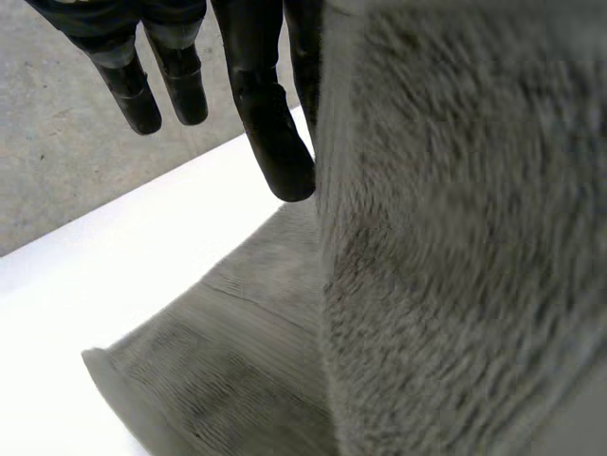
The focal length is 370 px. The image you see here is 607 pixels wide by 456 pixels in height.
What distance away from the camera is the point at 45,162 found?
0.535 meters

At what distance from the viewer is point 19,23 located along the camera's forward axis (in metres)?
0.479

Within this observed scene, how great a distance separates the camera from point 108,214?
21.65 inches

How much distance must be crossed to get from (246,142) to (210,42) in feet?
0.583

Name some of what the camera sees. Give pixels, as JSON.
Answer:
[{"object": "towel", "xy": [446, 267]}]

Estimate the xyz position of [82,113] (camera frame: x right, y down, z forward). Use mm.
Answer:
(-328, -174, 547)

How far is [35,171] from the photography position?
1.741 feet

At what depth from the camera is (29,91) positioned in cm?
50.3

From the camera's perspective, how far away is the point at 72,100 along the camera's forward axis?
21.04 inches

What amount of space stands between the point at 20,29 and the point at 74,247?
291 millimetres

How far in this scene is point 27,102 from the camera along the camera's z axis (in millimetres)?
505

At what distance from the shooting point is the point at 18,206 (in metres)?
0.529

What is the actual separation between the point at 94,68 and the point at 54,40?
55 mm

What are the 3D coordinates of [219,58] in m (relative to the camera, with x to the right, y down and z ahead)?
(-0.148, -0.301, 0.646)
